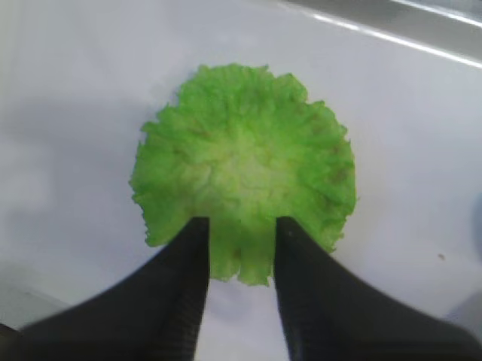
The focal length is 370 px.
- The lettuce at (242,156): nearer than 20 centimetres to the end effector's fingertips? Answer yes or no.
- yes
